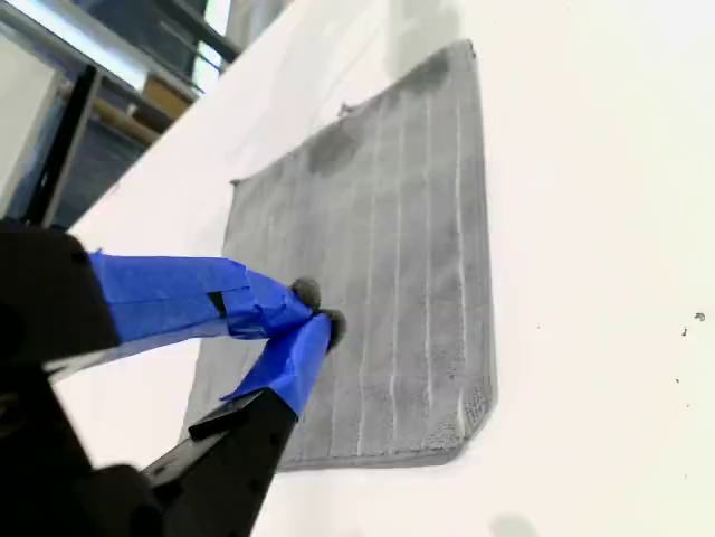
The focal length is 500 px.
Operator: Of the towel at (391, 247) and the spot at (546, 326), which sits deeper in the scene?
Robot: the towel at (391, 247)
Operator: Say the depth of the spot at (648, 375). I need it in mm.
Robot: 212 millimeters
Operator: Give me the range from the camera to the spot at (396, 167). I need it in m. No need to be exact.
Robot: 0.35 meters
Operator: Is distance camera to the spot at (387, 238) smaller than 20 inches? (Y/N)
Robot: Y
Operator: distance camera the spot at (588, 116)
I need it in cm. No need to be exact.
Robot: 27 centimeters
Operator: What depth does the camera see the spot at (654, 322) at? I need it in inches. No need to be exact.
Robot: 9 inches
